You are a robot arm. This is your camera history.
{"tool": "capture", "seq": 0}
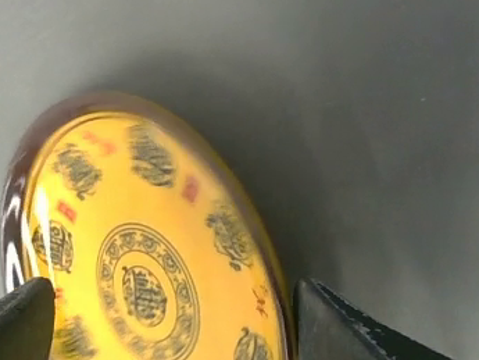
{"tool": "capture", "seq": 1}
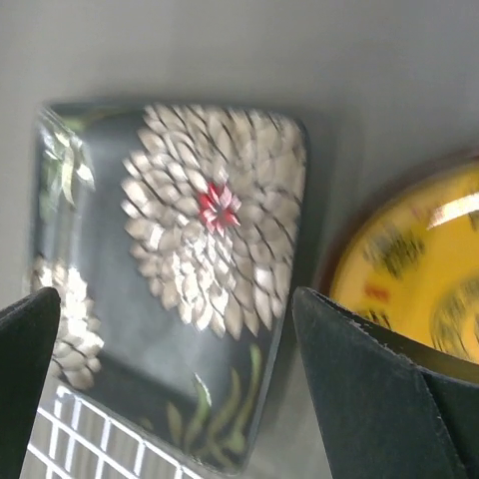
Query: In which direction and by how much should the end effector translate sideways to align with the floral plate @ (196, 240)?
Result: right 10 mm
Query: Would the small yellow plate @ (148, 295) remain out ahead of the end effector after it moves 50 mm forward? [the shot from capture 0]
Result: no
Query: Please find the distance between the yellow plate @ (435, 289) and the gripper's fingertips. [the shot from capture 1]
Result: 115 mm
